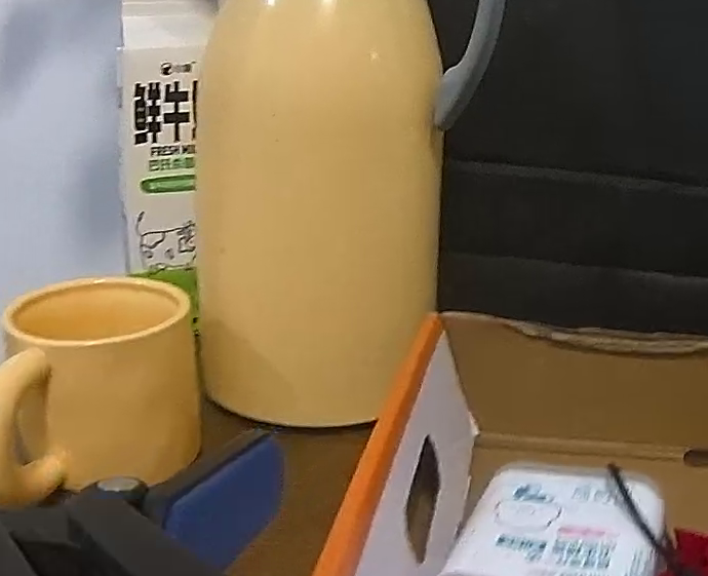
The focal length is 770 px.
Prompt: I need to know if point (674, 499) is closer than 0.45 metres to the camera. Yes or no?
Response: Yes.

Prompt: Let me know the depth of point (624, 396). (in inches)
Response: Around 14.0 inches.

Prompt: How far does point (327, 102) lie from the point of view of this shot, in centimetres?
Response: Around 35.6 centimetres.

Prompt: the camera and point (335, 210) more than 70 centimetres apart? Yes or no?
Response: No.

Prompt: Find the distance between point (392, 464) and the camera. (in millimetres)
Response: Around 245 millimetres.

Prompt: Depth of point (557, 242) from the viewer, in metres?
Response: Around 0.492 metres.

